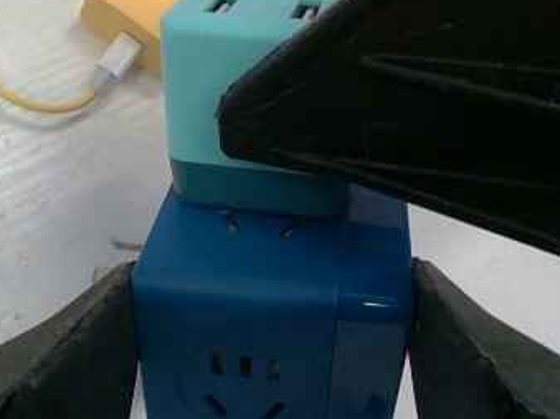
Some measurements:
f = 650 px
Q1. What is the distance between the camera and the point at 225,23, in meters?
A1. 0.124 meters

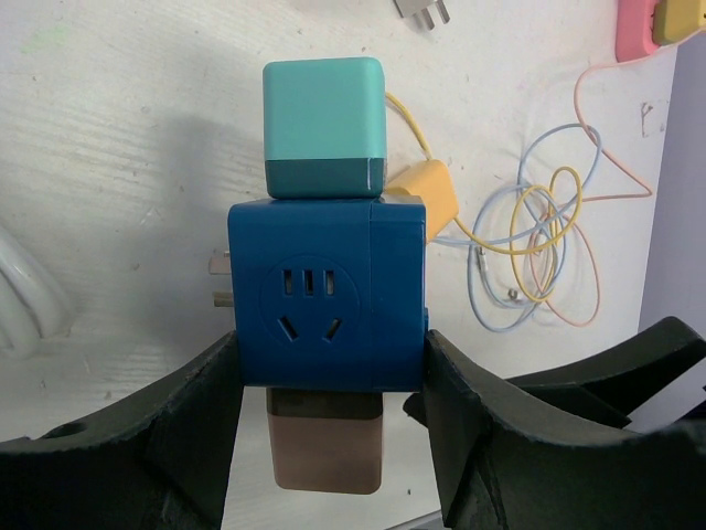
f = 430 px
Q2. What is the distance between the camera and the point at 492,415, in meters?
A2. 0.078 meters

